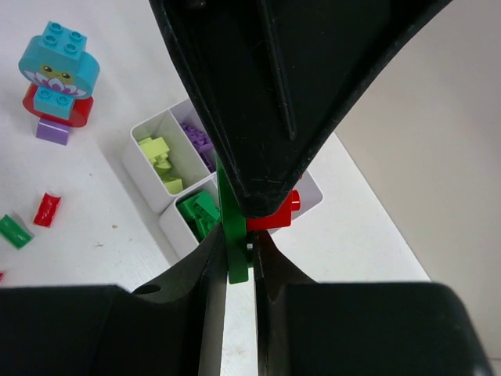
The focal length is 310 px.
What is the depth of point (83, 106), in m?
0.347
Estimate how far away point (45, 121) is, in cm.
34.8
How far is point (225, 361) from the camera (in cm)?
37.8
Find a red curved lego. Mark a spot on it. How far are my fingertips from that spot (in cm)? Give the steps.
Where the fingertips would meet: pixel (241, 230), depth ~ 14.9 cm
Red curved lego: pixel (49, 204), depth ~ 33.0 cm
Forward = object depth - fingertip depth = 33.0 - 14.9 = 18.1 cm
Right of the fingertips ~ -21.3 cm
Down from the fingertips ~ -0.4 cm
Straight-line distance = sqrt(forward**2 + right**2 + down**2) = sqrt(18.1**2 + (-21.3)**2 + (-0.4)**2) = 28.0 cm
